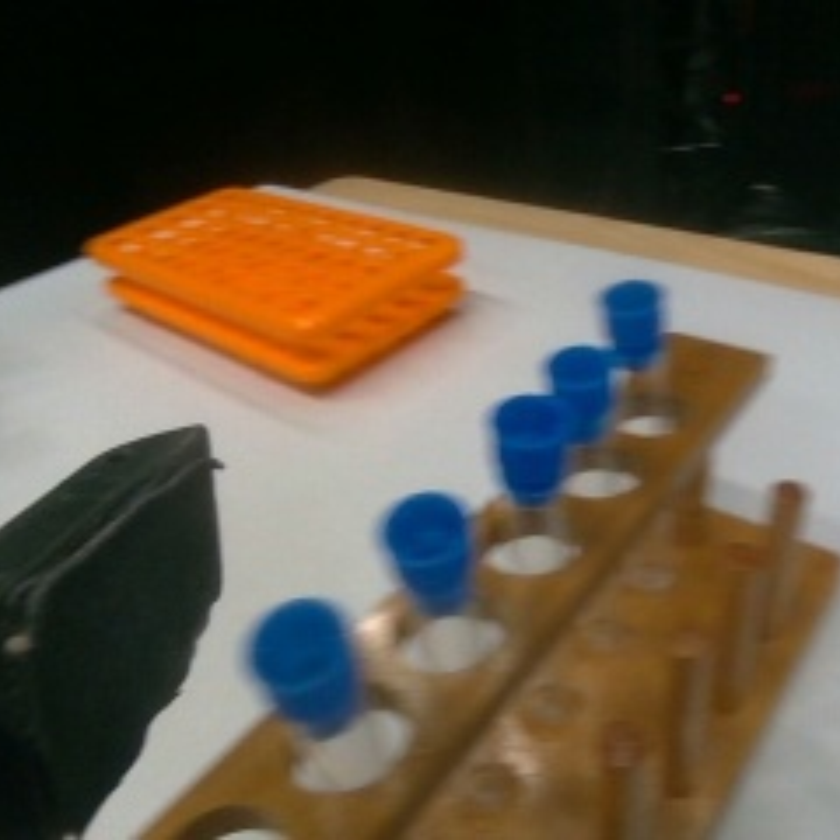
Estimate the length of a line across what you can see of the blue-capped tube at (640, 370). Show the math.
Real size ≈ 4.3 cm
Opposite edges: (628, 280), (650, 436)
Size in the image = √((650 − 628)² + (436 − 280)²) = 158 px
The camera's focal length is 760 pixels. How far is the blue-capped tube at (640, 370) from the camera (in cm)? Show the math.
Distance from the camera = focal length × real size ÷ size in the image = 760 × 4.3 ÷ 158 = 20.7 cm
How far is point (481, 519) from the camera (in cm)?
18.6
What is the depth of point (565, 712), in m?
0.219
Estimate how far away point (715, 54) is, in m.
1.932
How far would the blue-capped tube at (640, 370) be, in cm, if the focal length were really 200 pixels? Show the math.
Distance from the camera = focal length × real size ÷ size in the image = 200 × 4.3 ÷ 158 = 5.4 cm
